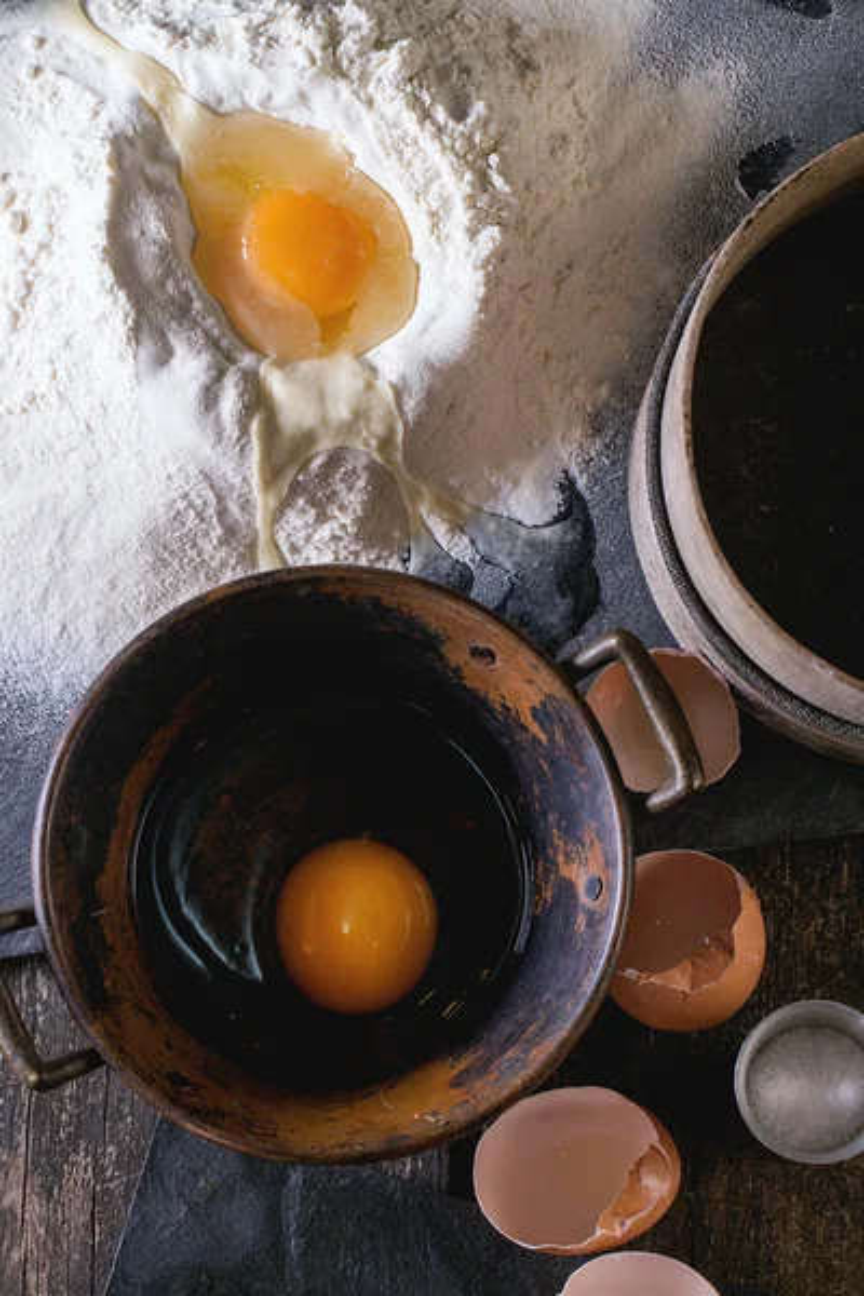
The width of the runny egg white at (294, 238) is 47 millimetres.
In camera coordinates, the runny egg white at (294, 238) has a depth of 495 millimetres.
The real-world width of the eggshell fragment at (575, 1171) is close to 49 millimetres.
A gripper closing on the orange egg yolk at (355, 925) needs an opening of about 38 millimetres.
